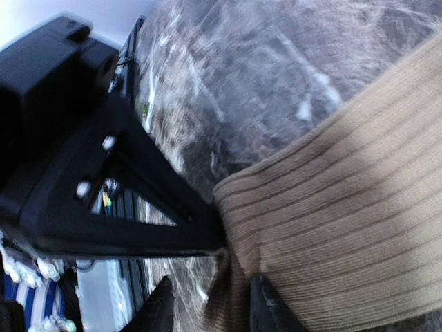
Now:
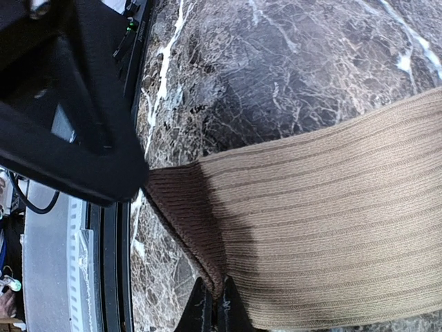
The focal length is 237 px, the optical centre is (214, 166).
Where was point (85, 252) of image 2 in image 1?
[122, 298]
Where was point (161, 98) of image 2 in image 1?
hidden
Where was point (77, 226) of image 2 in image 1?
[114, 278]
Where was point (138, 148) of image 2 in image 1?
moved
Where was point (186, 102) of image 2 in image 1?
hidden
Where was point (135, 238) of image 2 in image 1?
[151, 283]
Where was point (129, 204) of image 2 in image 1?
[143, 257]
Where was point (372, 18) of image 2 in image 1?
[277, 64]
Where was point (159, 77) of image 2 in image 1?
hidden
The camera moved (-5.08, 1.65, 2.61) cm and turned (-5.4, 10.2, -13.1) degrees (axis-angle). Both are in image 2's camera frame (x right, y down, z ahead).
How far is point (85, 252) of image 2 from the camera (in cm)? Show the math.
Match in image 1: (122, 298)
Lens distortion: too large to triangulate
Depth by eye ≈ 17.9 cm
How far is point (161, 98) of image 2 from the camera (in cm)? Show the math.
Match in image 1: hidden, so can't triangulate
Depth by eye ≈ 16.2 cm
